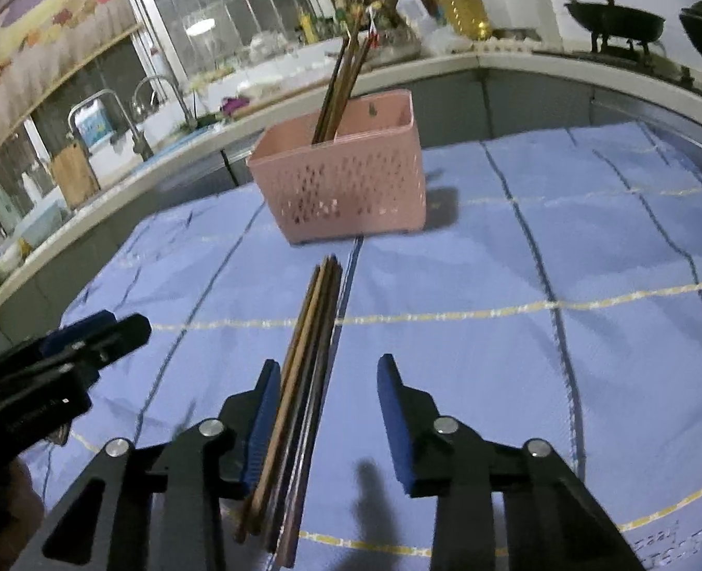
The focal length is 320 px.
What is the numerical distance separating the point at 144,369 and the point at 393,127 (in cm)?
36.2

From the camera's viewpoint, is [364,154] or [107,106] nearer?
[364,154]

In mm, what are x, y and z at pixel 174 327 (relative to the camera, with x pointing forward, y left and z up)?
(297, 184, -44)

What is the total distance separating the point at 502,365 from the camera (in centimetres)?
18.2

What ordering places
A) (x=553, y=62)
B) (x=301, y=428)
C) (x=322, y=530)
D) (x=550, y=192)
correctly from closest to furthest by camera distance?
(x=322, y=530) < (x=301, y=428) < (x=550, y=192) < (x=553, y=62)

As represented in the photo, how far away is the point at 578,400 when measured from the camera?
146 millimetres

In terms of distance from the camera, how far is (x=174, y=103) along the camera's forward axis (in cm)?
94.1

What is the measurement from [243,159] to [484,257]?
25.08 inches

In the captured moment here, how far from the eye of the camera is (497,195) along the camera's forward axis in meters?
0.313

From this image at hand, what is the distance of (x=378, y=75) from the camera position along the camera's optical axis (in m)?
0.661

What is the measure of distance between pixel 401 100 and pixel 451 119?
23.95 inches

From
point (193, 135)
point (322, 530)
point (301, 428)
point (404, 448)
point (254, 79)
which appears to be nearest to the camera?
point (404, 448)

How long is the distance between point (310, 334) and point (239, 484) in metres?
0.179

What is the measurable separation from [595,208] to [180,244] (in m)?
0.544

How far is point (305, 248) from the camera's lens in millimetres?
333

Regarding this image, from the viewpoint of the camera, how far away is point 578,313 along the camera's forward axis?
185 millimetres

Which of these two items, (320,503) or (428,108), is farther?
(428,108)

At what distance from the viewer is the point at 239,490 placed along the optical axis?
0.062 metres

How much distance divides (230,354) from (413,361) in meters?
0.151

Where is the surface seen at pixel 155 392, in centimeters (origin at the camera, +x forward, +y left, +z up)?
(23.8, 17.5, -9.7)

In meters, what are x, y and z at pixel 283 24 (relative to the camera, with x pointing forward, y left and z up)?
(1.064, 0.279, 1.188)

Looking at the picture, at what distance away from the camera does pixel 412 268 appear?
26.8 cm
